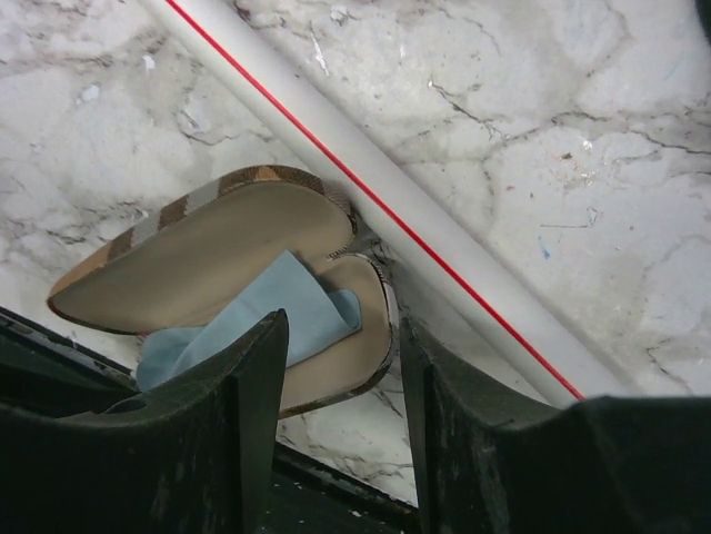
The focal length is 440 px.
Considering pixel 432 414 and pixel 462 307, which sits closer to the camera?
pixel 432 414

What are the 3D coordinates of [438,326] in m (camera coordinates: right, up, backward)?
(0.036, -0.026, -0.198)

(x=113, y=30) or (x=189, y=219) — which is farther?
(x=113, y=30)

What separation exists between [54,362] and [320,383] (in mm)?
220

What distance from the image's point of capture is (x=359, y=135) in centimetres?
17.0

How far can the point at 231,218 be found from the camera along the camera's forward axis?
0.542ft

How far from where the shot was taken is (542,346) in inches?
6.21

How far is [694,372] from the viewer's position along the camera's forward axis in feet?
0.553

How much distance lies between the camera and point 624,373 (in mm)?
177

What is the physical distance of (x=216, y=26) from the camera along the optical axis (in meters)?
0.170

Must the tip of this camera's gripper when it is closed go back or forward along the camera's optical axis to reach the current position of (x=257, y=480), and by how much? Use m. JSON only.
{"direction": "back", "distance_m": 0.041}

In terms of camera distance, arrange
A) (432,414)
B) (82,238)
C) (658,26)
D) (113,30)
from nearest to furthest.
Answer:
(432,414)
(658,26)
(113,30)
(82,238)

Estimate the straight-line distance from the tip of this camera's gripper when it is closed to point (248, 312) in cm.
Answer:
4.8

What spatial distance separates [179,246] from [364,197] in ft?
0.251

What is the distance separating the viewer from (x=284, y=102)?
167 millimetres

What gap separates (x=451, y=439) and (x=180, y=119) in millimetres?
208

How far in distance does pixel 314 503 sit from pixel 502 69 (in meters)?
0.237

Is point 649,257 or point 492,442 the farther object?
point 649,257

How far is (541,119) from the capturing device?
6.53 inches

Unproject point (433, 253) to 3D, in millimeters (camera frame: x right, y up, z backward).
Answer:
(28, 6, -162)

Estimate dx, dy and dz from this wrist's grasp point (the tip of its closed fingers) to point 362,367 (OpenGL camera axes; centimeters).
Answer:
(0.7, -1.9, -2.2)

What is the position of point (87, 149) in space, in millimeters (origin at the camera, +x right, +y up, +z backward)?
(-150, 66, -238)

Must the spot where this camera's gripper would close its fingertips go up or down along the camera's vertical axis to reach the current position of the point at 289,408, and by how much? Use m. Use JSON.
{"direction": "down", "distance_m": 0.041}

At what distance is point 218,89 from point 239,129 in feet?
0.070

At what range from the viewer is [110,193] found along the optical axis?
0.787ft

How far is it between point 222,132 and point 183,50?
0.140 feet

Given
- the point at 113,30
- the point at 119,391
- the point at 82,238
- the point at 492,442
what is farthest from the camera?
the point at 119,391
